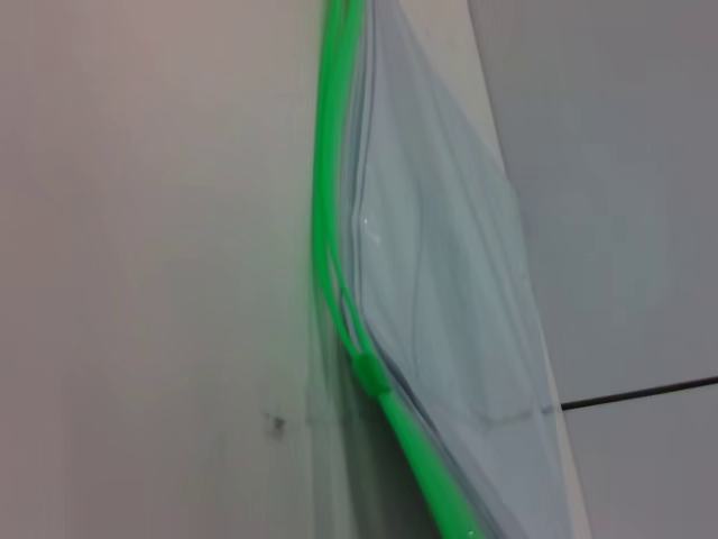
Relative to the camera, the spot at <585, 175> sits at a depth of 45.9 cm.
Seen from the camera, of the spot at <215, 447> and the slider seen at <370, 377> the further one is the slider seen at <370, 377>.
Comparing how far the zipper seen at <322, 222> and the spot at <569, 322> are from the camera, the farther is the spot at <569, 322>.
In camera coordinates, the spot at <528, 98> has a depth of 48.9 cm.
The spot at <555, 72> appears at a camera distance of 48.0 cm.
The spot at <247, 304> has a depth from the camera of 17.1 cm.
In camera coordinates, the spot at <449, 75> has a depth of 39.9 cm.
